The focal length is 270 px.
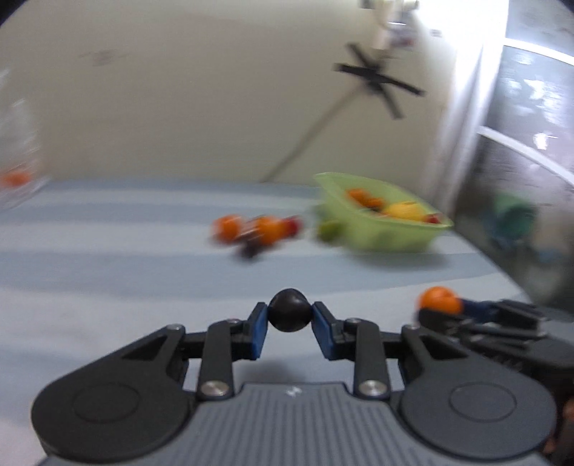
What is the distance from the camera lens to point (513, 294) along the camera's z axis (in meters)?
0.329

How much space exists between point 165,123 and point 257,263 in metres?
0.318

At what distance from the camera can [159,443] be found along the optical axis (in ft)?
0.120

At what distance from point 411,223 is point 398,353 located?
9.85 inches

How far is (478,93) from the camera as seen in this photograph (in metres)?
0.486

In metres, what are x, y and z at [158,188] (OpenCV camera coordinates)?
(-0.215, -0.092, 0.379)

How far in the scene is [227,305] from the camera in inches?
8.21

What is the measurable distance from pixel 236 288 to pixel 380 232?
18.6 centimetres

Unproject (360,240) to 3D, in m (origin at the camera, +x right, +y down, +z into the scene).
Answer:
(0.085, -0.007, 0.332)

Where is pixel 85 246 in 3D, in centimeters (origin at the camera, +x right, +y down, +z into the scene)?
(-21.8, 0.0, 21.7)

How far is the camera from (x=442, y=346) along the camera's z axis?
0.079m

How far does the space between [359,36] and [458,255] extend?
0.461 metres

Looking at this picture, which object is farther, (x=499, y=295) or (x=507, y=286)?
(x=507, y=286)

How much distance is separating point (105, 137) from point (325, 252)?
419 millimetres

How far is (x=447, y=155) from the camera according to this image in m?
0.593

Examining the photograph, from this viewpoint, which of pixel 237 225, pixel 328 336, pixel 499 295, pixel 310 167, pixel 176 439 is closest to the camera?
pixel 176 439

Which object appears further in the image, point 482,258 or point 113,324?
point 482,258

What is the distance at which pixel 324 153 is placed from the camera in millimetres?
530

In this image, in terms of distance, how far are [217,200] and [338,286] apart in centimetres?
22.5

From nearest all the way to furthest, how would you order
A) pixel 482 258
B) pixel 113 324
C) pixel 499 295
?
1. pixel 113 324
2. pixel 499 295
3. pixel 482 258

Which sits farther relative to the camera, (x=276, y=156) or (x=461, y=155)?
(x=461, y=155)

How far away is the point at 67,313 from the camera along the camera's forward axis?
0.488ft

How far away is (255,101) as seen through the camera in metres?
0.424
